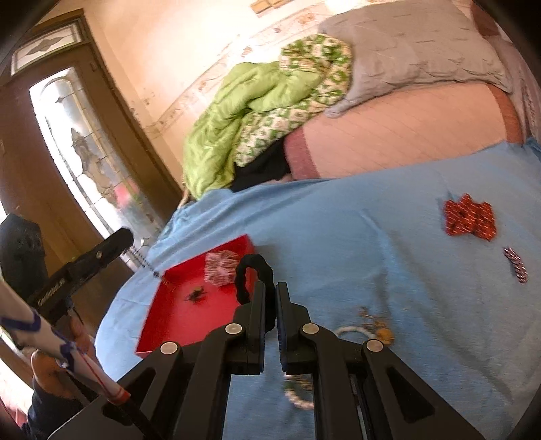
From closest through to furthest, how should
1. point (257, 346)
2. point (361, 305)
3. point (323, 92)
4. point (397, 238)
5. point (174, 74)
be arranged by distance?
point (257, 346) → point (361, 305) → point (397, 238) → point (323, 92) → point (174, 74)

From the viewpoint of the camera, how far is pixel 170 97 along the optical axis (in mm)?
925

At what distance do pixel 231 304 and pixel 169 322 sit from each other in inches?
5.91

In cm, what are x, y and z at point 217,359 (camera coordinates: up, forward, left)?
(-4.5, 6.3, 1.7)

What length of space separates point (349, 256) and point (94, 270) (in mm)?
321

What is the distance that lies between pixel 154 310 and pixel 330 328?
35.3 cm

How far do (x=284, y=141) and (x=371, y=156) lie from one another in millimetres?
282

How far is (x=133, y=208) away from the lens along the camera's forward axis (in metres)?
1.02

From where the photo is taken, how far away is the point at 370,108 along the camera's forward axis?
427mm

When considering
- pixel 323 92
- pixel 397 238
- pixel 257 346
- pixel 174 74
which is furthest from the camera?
pixel 174 74

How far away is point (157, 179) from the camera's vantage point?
3.783 ft

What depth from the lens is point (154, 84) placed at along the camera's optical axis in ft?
2.92

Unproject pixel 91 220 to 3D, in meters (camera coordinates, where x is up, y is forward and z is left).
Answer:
(0.070, 0.805, 0.928)

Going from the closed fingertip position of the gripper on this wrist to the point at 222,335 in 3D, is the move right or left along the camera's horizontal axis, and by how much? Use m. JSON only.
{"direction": "left", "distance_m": 0.019}

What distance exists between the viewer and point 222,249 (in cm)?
44.7

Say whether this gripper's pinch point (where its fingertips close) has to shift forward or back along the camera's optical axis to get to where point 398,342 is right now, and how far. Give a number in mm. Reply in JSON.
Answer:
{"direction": "forward", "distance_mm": 34}

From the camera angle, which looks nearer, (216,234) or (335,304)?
(335,304)

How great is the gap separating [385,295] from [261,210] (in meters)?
0.40

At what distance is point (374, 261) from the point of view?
0.871 feet

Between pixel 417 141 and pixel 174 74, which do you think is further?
pixel 174 74

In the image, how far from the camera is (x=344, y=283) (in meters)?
0.26

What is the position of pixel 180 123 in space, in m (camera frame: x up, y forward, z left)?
(0.651, 1.026, 0.509)

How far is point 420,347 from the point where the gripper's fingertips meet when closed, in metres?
0.17

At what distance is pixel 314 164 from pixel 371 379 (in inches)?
23.37

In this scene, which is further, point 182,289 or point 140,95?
point 140,95

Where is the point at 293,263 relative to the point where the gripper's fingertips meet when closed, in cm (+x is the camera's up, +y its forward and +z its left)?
(-1.5, 22.1, -4.4)

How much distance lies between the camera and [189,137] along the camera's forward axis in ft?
2.63
